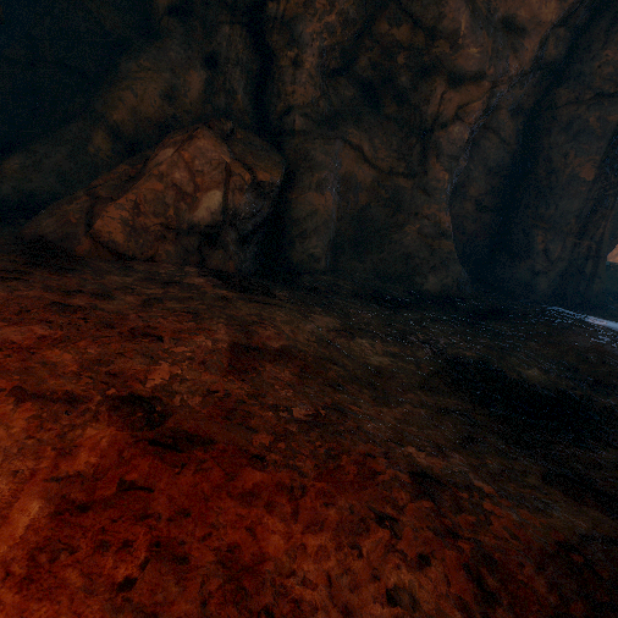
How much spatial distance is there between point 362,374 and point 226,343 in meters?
0.83

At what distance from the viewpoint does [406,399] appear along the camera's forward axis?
2.23 m

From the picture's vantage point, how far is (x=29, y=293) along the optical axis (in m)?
2.21

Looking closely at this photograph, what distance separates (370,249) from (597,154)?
369 centimetres

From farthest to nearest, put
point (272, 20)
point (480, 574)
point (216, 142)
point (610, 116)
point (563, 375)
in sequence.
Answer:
1. point (610, 116)
2. point (272, 20)
3. point (216, 142)
4. point (563, 375)
5. point (480, 574)

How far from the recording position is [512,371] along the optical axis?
9.48ft

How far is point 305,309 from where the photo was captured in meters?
2.91

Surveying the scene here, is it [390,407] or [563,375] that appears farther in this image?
[563,375]

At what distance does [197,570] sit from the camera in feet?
3.20

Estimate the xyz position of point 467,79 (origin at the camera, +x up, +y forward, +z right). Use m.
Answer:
(2.88, 4.86, 1.97)

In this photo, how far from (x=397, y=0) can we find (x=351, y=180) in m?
2.04

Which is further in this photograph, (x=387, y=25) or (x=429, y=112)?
(x=429, y=112)

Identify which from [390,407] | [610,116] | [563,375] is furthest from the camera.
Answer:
[610,116]

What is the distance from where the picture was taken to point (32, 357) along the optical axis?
158cm

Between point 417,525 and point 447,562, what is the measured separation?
0.12 metres

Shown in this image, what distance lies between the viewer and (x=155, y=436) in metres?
1.37

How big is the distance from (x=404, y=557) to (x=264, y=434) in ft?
1.98

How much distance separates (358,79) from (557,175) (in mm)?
3340

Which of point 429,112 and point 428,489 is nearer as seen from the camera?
point 428,489

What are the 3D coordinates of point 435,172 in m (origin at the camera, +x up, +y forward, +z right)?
(1.79, 5.10, 1.63)

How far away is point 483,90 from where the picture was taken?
480cm

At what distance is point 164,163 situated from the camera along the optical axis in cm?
323

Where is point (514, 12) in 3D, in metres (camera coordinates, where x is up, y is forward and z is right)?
(3.78, 4.92, 2.61)
